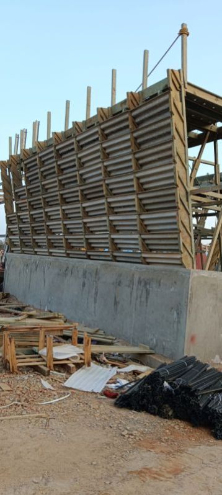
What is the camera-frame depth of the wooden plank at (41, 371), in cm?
731.2
